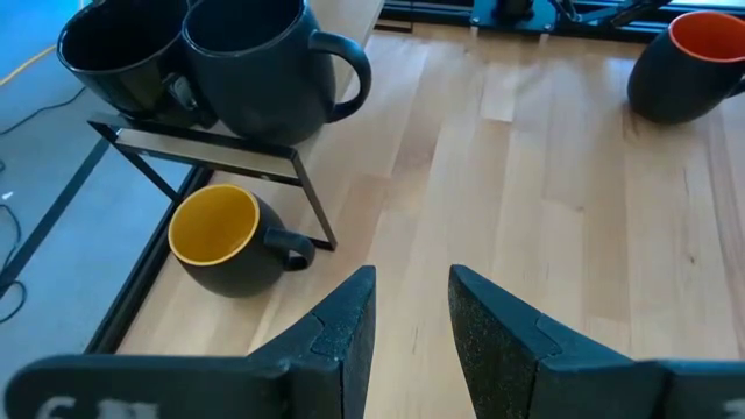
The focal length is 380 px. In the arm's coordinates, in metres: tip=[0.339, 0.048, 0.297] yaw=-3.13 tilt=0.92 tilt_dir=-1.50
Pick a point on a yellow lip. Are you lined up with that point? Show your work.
Yellow lip: pixel (213, 226)
Where the gripper would land, going straight down: (409, 399)
Offset right in the picture ≈ -0.196 m
Offset up in the picture ≈ 0.155 m
Picture right, in the arm's axes = (cos(yaw), sin(yaw)) = (cos(-3.13), sin(-3.13)) = (-1.000, -0.012)
Picture up, in the arm's axes = (-sin(yaw), cos(yaw)) = (0.012, -1.000)
Move = offset right · picture right + offset up · picture up = -0.196 · (-1.000, -0.012) + 0.155 · (0.012, -1.000) = (0.198, -0.153) m
New position = tip + move = (0.339, 0.048) + (0.198, -0.153) = (0.537, -0.105) m
Length of the move = √(0.198² + (-0.153)²) = 0.250 m
Lined up (within 0.02 m)? 0.250 ≥ 0.02, so no
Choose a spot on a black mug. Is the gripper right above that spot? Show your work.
Black mug: pixel (247, 80)
Where the gripper would land, going straight down: (409, 399)
Offset right in the picture ≈ -0.100 m
Offset up in the picture ≈ 0.165 m
Picture right, in the arm's axes = (cos(yaw), sin(yaw)) = (cos(-3.13), sin(-3.13)) = (-1.000, -0.012)
Picture up, in the arm's axes = (-sin(yaw), cos(yaw)) = (0.012, -1.000)
Move = offset right · picture right + offset up · picture up = -0.100 · (-1.000, -0.012) + 0.165 · (0.012, -1.000) = (0.102, -0.164) m
New position = tip + move = (0.339, 0.048) + (0.102, -0.164) = (0.441, -0.116) m
Length of the move = √(0.102² + (-0.164)²) = 0.193 m
Lined up (within 0.02 m)? 0.193 ≥ 0.02, so no
